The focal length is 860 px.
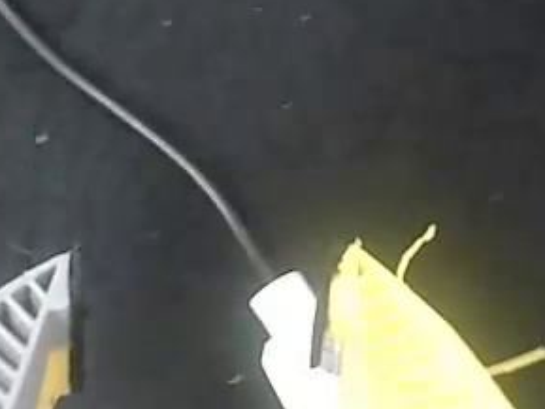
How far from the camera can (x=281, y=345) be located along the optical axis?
15.5 centimetres

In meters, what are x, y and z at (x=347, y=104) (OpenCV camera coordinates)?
(0.014, -0.019, 0.164)

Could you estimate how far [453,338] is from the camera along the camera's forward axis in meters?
0.11

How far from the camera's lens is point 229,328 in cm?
15.4

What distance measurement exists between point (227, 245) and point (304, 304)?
0.056 ft

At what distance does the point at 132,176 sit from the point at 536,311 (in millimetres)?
76

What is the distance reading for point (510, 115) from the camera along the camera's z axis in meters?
0.17

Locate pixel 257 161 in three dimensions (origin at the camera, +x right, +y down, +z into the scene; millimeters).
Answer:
(-3, -8, 160)

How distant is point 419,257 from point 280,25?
0.05 metres

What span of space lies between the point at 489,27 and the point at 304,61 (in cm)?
3.6

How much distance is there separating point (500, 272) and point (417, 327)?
2.19 inches

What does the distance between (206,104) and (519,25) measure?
0.205 ft

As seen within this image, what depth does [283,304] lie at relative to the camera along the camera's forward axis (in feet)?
0.51

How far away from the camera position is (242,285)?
0.511 ft

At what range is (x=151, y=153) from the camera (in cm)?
15.8

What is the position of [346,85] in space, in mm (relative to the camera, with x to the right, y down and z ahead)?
(14, -23, 165)

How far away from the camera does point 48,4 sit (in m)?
0.16

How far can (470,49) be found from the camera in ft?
0.56
